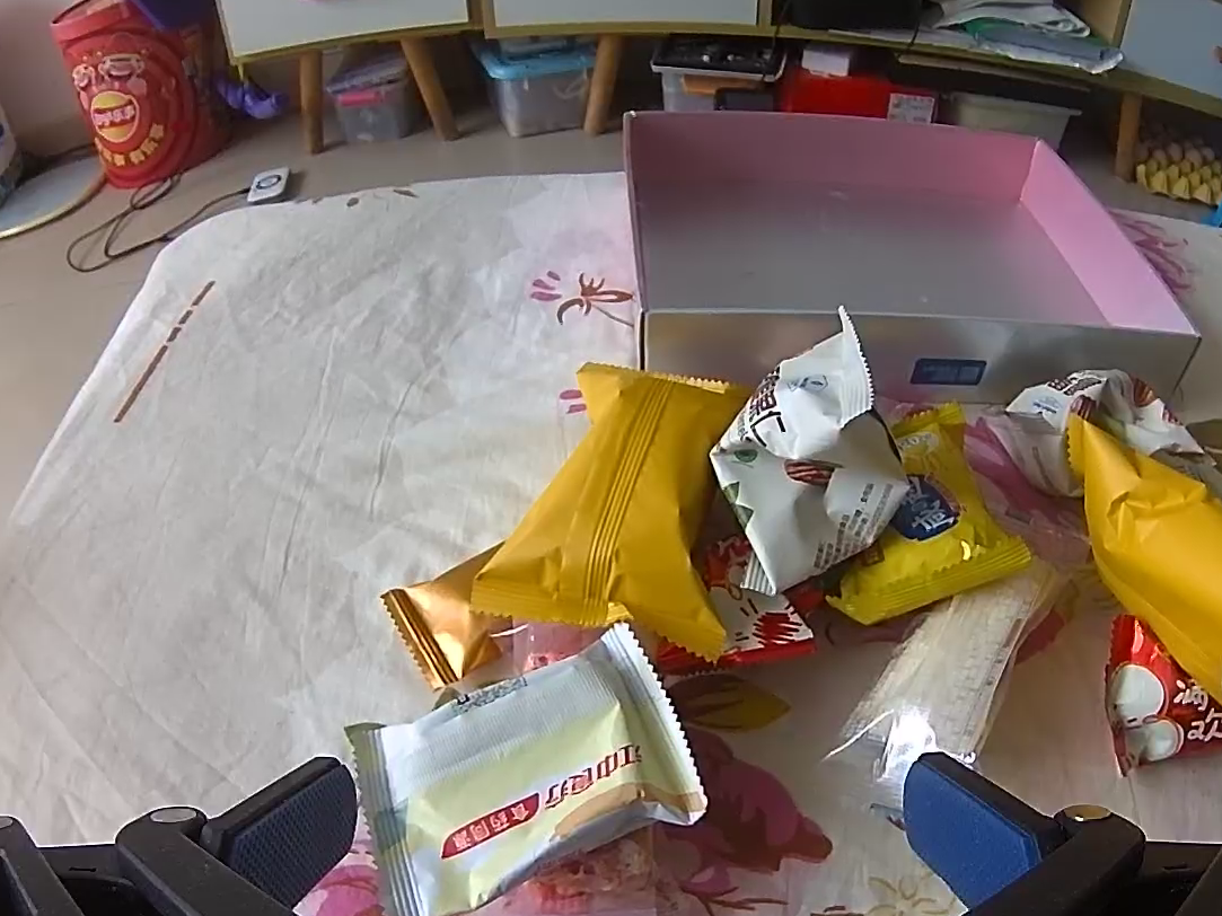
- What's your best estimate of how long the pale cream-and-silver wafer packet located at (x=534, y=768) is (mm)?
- About 87mm.
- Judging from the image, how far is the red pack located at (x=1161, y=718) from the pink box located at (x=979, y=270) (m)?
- I'd say 0.272m.
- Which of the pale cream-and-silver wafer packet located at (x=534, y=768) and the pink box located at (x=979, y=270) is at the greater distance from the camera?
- Looks like the pink box.
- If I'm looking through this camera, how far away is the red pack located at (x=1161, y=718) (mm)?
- I'd say 225mm.
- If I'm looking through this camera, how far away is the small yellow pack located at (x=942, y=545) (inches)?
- Roughly 9.8in.
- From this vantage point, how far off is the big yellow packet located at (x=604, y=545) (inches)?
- 9.6in.
